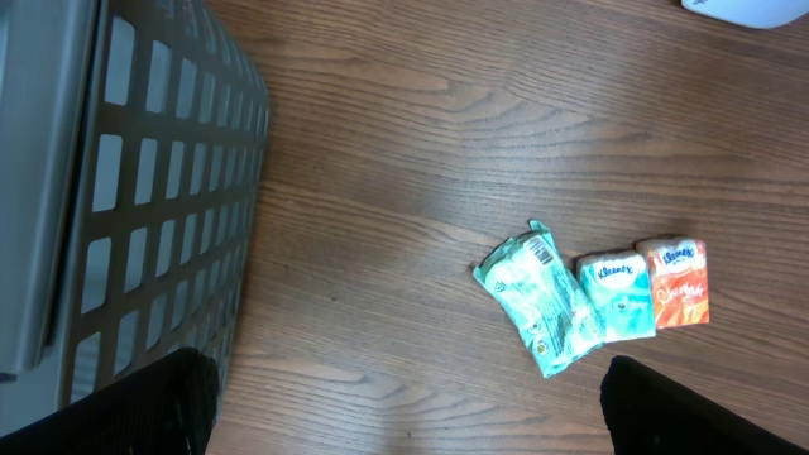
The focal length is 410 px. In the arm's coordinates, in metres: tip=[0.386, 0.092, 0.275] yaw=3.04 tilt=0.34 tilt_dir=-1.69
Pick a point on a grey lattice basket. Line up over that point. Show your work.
Grey lattice basket: at (178, 103)
Spot straight below the gripper: (403, 229)
Offset right in the picture ≈ -0.096 m
Offset up in the picture ≈ 0.078 m
Picture right, in the arm's axes = (cos(yaw), sin(yaw)) = (cos(3.04), sin(3.04)) = (-0.995, 0.101)
Picture up, in the arm's axes = (-sin(yaw), cos(yaw)) = (-0.101, -0.995)
Move = offset right × picture right + offset up × picture up = -0.096 × (-0.995, 0.101) + 0.078 × (-0.101, -0.995) = (0.088, -0.087) m
Goal = tip + move = (0.386, 0.092) + (0.088, -0.087) = (0.474, 0.005) m
Length of the move = √(0.088² + (-0.087)²) = 0.124 m
Lined up before moving (within 0.02 m)? 0.124 ≥ 0.02, so no
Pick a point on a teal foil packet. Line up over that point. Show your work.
Teal foil packet: at (523, 276)
Spot straight below the gripper: (403, 229)
Offset right in the picture ≈ 0.104 m
Offset up in the picture ≈ -0.037 m
Picture right, in the arm's axes = (cos(yaw), sin(yaw)) = (cos(3.04), sin(3.04)) = (-0.995, 0.101)
Picture up, in the arm's axes = (-sin(yaw), cos(yaw)) = (-0.101, -0.995)
Move = offset right × picture right + offset up × picture up = 0.104 × (-0.995, 0.101) + (-0.037) × (-0.101, -0.995) = (-0.100, 0.047) m
Goal = tip + move = (0.386, 0.092) + (-0.100, 0.047) = (0.286, 0.139) m
Length of the move = √((-0.100)² + 0.047²) = 0.110 m
Lined up before moving (within 0.02 m)? 0.110 ≥ 0.02, so no
